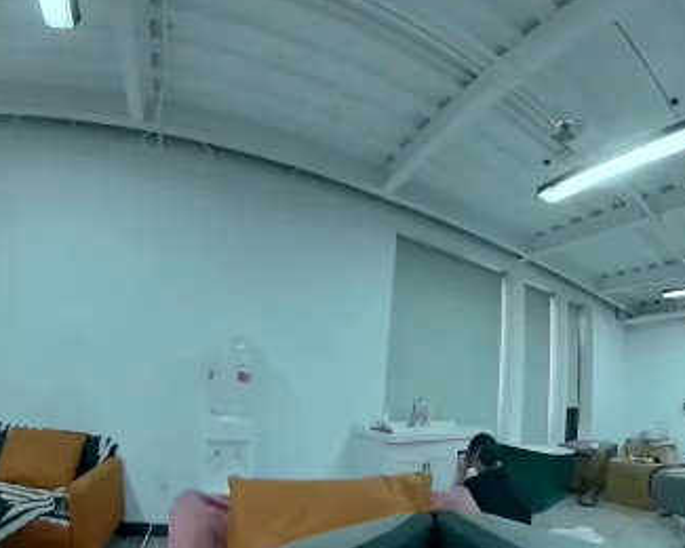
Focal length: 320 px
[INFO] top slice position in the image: not in this picture
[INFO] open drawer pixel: no open drawer in this image
